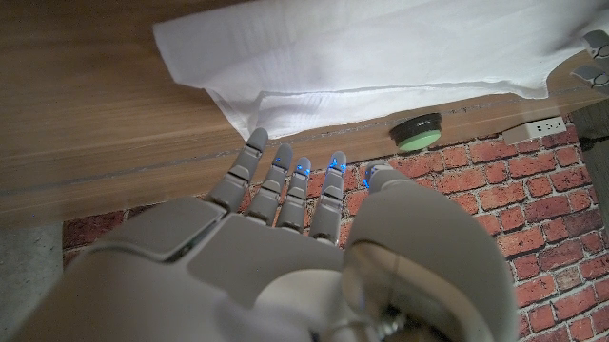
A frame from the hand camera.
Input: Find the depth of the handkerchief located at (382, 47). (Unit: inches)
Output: roughly 6.3 in
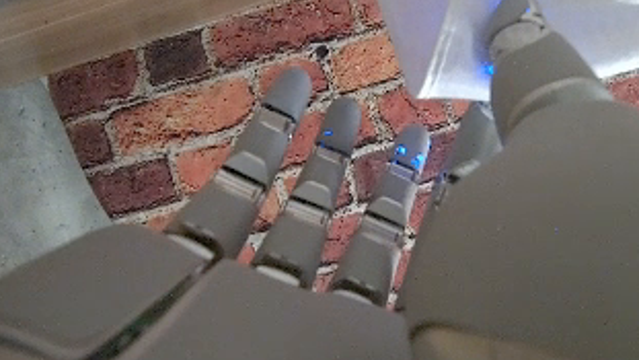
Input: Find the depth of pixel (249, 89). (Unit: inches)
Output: roughly 25.3 in
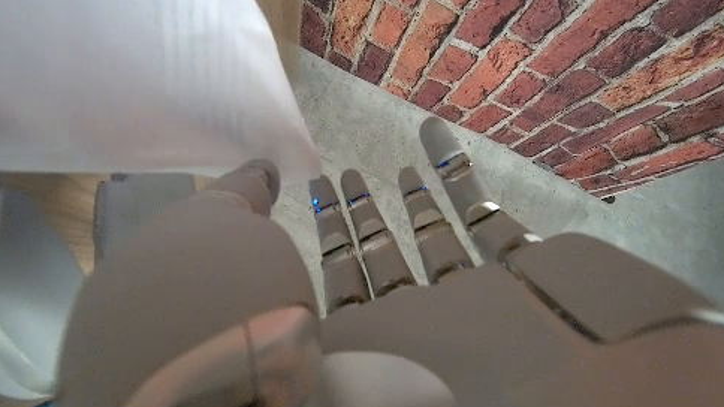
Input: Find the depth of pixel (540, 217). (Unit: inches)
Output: roughly 34.8 in
